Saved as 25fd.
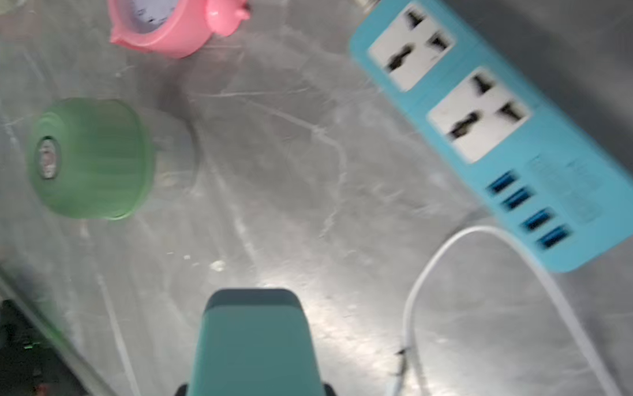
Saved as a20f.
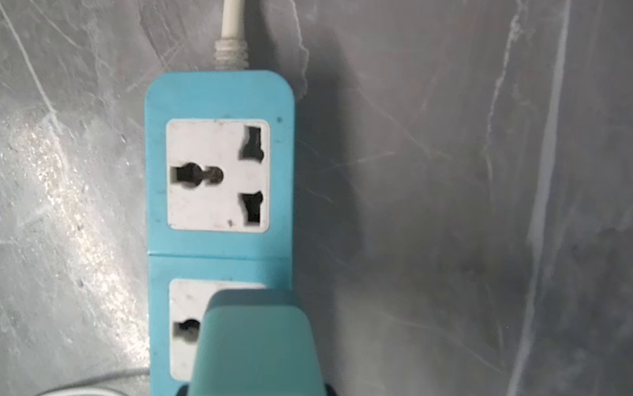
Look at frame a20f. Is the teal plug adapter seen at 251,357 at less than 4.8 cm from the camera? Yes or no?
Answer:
No
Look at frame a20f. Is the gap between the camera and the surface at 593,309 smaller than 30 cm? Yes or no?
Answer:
Yes
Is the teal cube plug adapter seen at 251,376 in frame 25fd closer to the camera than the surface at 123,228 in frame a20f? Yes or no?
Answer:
Yes
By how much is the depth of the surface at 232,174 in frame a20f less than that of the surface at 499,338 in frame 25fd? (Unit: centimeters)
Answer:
12.6 cm
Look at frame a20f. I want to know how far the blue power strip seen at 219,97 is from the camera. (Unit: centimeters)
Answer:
11.6 cm
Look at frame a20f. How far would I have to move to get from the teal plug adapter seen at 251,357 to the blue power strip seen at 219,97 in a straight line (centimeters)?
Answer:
7.3 cm
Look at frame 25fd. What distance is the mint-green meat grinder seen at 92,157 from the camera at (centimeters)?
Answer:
23.9 cm
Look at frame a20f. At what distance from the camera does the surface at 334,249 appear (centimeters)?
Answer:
16.0 cm
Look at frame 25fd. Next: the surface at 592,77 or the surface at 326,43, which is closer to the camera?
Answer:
The surface at 592,77
